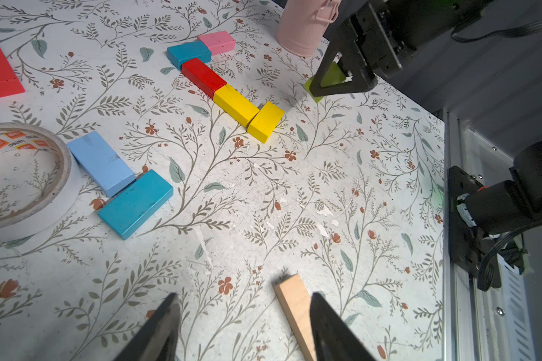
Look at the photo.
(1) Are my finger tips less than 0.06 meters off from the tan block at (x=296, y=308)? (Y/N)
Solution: N
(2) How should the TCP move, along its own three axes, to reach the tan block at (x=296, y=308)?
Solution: right: 0.047 meters, then down: 0.090 meters, then forward: 0.059 meters
